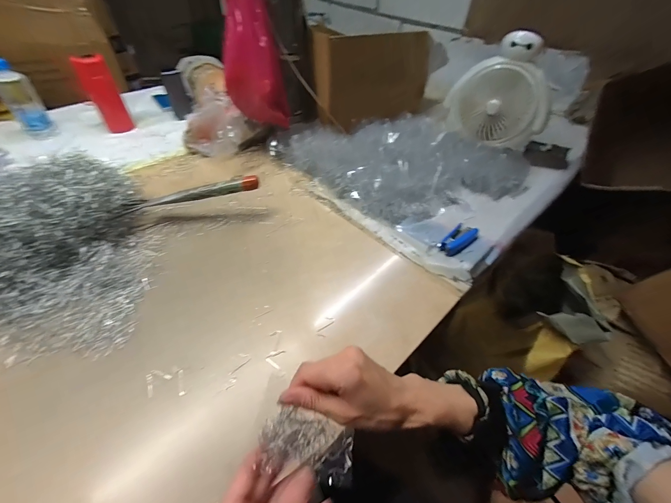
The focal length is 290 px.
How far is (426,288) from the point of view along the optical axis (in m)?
0.51

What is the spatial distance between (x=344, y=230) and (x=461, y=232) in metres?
0.24

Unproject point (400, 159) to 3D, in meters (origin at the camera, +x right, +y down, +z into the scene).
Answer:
(0.156, -0.222, 0.706)

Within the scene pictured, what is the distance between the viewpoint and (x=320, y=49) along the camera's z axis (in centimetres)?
64.8

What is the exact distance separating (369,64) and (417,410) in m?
1.09

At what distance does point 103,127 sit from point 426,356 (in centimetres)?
122.9

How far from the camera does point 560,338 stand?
769mm

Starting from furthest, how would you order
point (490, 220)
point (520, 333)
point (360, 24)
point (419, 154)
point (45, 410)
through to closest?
1. point (360, 24)
2. point (520, 333)
3. point (419, 154)
4. point (490, 220)
5. point (45, 410)

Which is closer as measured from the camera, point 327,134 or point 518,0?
point 327,134

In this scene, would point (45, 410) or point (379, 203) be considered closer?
point (45, 410)

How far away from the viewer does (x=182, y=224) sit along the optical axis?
22.82 inches

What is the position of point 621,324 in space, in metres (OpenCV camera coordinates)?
(0.872, 0.221, 0.894)

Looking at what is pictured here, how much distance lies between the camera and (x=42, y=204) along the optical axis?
43.1 centimetres

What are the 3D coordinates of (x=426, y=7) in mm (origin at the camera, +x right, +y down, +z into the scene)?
(457, -1220, 1466)

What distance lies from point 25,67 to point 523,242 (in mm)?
1811

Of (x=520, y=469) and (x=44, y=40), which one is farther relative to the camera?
(x=44, y=40)

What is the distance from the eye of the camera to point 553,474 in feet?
0.87

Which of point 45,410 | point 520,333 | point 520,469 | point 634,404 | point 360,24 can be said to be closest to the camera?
point 520,469

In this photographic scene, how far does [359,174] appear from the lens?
0.65m

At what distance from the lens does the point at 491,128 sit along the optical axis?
0.79 m

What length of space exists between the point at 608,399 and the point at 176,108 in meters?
1.10

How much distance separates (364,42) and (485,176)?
2.142 feet

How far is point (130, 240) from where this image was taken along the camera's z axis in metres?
0.53
